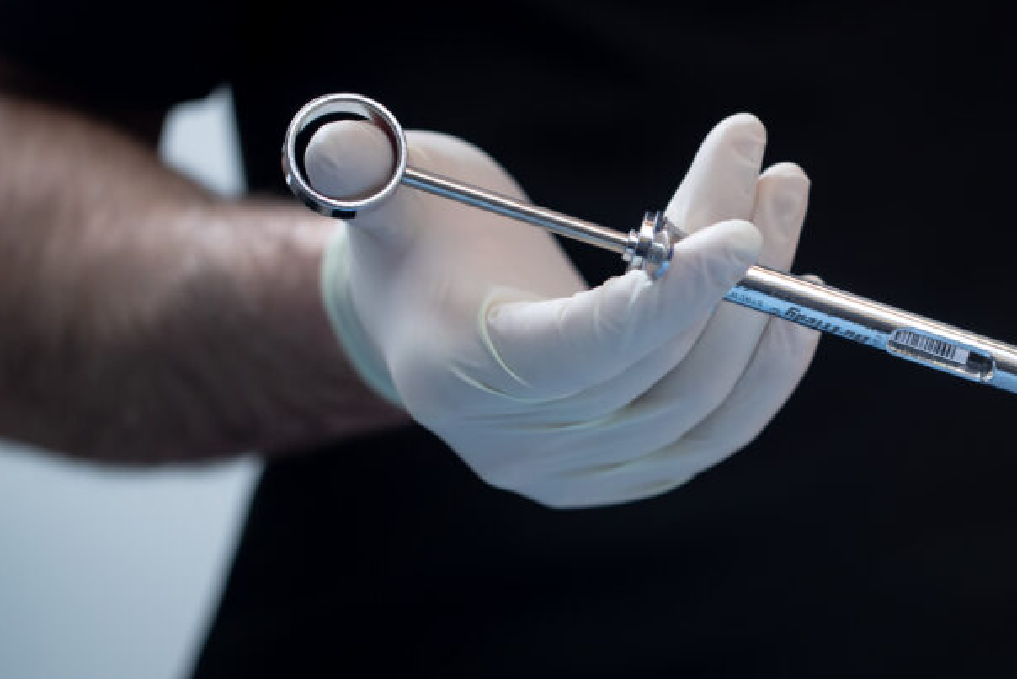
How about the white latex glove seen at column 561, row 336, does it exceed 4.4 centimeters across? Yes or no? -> Yes
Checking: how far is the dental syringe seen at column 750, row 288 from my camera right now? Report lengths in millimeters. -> 411 millimeters
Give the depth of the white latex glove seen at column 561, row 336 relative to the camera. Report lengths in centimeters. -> 41.5 centimeters
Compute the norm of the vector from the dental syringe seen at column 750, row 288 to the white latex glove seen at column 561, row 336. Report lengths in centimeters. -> 4.1 centimeters
